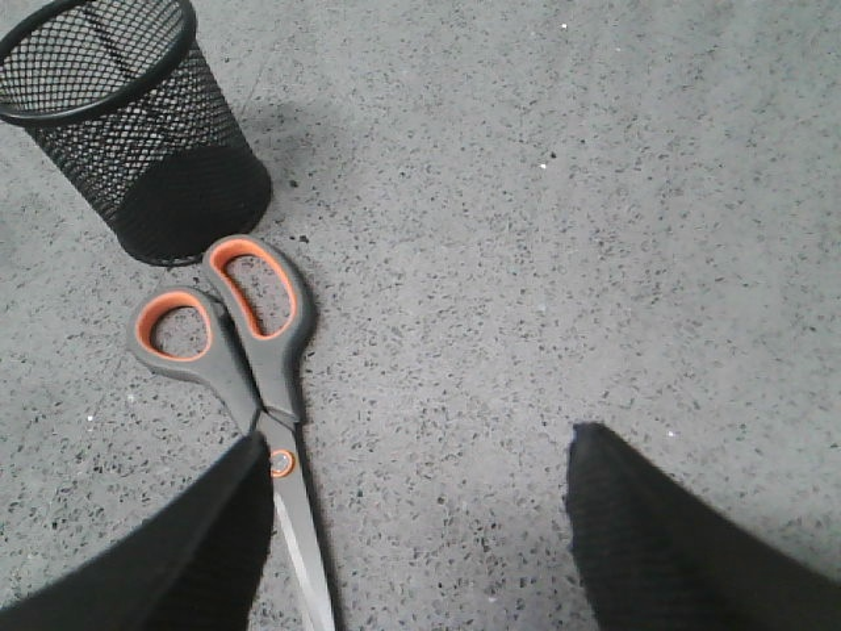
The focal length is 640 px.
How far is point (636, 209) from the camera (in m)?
0.297
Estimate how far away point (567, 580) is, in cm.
21.6
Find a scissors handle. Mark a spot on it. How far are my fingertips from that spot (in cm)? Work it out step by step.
Where the fingertips would meet: at (429, 476), depth ≈ 11.7 cm
Scissors handle: at (272, 351), depth ≈ 27.2 cm
Ahead = object depth - fingertip depth = 27.2 - 11.7 = 15.5 cm
Right of the fingertips ≈ -6.5 cm
Down from the fingertips ≈ -1.1 cm
Straight-line distance = √(ahead² + right² + down²) = √(15.5² + (-6.5)² + (-1.1)²) = 16.8 cm
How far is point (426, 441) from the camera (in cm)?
25.0
